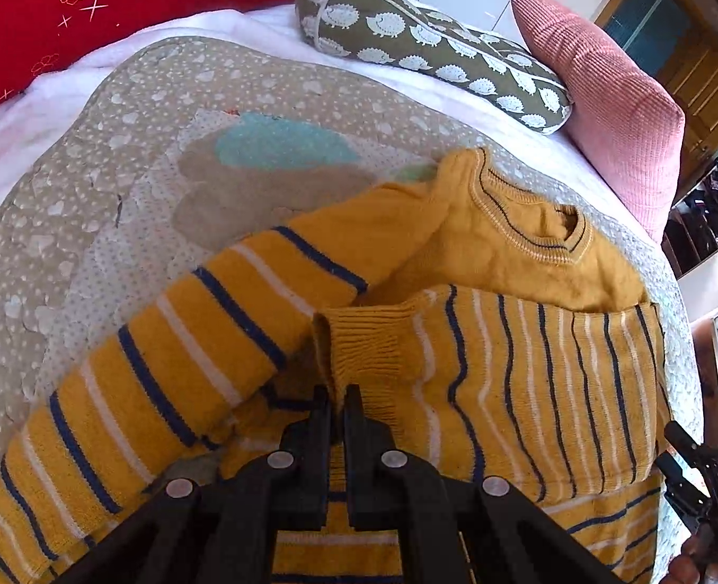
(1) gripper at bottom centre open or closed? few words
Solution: Closed or nearly closed
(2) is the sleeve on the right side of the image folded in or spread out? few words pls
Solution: Folded in across the body
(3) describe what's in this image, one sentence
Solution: A mustard sweater with navy and pale stripes lies on a patterned quilt on a bed, with one sleeve folded across it, black gripper fingers at its cuff, and pillows behind.
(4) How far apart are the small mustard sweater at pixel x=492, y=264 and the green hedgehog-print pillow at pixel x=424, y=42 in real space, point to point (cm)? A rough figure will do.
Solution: 28 cm
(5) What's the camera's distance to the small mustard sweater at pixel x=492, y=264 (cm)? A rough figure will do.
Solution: 20 cm
